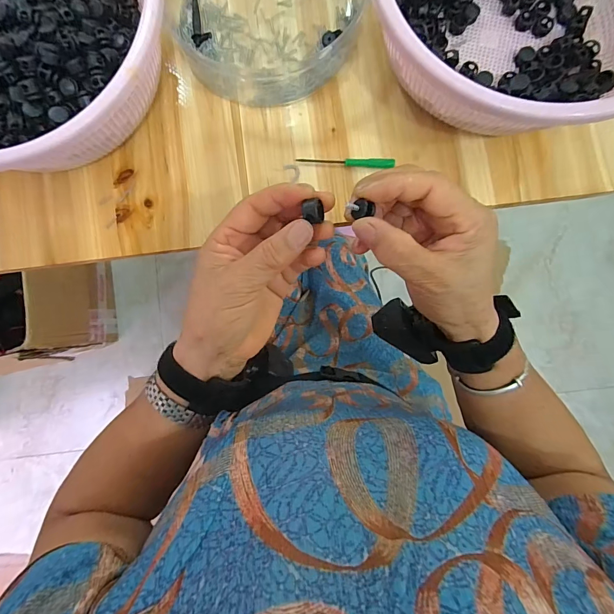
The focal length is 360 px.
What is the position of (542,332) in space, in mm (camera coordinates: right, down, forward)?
(745, 77, 1203)

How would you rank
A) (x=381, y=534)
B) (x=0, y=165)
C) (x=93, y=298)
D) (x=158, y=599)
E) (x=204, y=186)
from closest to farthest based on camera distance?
(x=158, y=599) → (x=381, y=534) → (x=0, y=165) → (x=204, y=186) → (x=93, y=298)

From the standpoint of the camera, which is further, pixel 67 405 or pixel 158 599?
pixel 67 405

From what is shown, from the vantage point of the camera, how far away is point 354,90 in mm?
374

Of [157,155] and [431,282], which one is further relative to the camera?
[157,155]

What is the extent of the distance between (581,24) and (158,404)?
0.534 meters

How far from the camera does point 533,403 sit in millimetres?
301

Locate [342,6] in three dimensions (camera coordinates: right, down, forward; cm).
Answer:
(3.7, -32.3, 37.5)

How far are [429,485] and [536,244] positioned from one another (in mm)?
1207

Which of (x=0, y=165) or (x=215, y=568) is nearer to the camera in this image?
(x=215, y=568)

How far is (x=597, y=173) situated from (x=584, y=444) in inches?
10.36

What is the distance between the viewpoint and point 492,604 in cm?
16.9

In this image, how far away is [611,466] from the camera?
47.52 inches

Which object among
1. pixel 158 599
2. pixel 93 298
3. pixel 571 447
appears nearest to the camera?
pixel 158 599

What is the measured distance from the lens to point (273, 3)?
37.3 cm

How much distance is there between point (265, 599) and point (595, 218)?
1.451 metres

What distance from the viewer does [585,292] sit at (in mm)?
1196

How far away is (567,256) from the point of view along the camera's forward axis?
1196 millimetres

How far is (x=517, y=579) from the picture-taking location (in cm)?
18.1

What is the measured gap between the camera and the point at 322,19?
0.376 m

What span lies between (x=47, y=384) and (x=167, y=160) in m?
1.100

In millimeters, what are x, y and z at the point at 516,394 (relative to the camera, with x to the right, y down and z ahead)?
(163, 67, 298)
